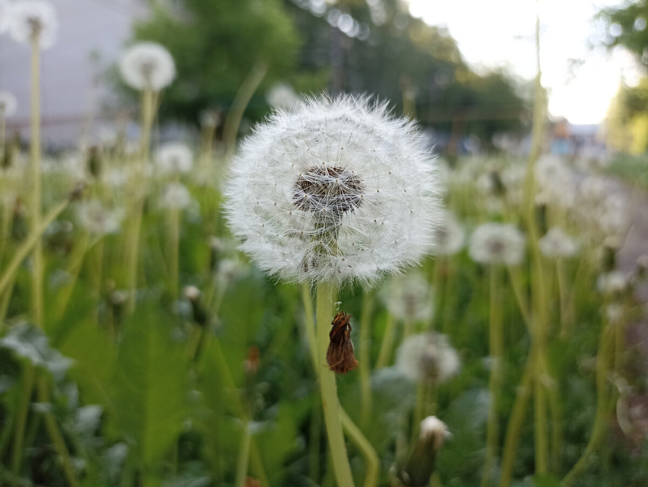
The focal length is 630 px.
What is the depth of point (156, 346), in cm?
23.1
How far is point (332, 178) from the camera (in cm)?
16.7
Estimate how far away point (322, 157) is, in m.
0.172
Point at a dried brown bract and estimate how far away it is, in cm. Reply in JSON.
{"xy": [341, 345], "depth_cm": 15.2}
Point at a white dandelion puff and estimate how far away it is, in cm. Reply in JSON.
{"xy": [334, 193], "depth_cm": 16.5}
